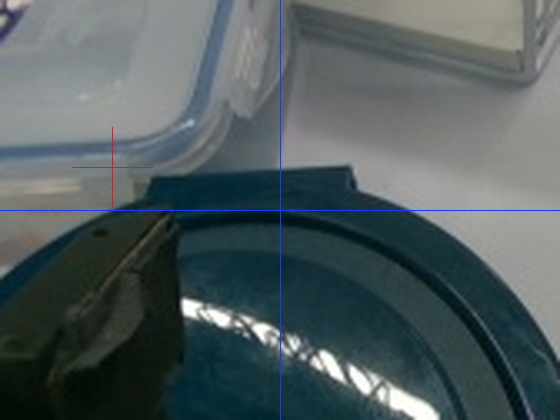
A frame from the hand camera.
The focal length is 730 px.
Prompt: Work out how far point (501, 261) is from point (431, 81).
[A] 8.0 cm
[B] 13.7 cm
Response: [A]

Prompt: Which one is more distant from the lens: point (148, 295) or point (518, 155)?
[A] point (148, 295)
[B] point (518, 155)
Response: [B]

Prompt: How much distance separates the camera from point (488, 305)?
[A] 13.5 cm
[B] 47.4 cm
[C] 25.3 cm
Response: [A]

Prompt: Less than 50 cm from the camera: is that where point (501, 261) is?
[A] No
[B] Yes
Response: [B]

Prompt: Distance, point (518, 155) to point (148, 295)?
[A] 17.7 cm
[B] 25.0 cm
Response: [A]

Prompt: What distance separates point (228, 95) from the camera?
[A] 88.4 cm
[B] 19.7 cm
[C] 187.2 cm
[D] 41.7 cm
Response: [B]

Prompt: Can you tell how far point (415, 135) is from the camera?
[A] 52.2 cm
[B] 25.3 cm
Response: [B]

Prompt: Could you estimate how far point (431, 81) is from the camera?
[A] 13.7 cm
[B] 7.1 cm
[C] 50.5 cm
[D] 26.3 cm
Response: [D]

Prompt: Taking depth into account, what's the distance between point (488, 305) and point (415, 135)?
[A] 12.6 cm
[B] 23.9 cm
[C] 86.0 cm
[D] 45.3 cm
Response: [A]

